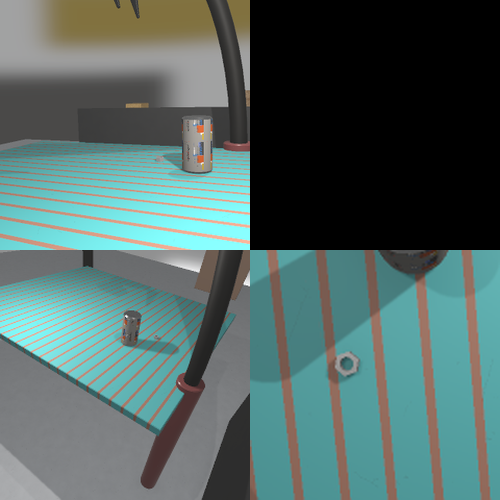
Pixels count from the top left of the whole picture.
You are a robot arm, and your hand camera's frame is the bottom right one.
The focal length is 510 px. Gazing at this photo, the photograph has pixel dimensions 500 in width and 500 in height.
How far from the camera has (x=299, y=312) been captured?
0.47m

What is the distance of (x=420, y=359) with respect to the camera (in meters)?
0.46

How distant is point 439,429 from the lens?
0.46m

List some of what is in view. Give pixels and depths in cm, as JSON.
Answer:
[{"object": "nut", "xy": [338, 364], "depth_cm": 45.7}]

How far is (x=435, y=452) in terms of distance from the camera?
46.3 cm
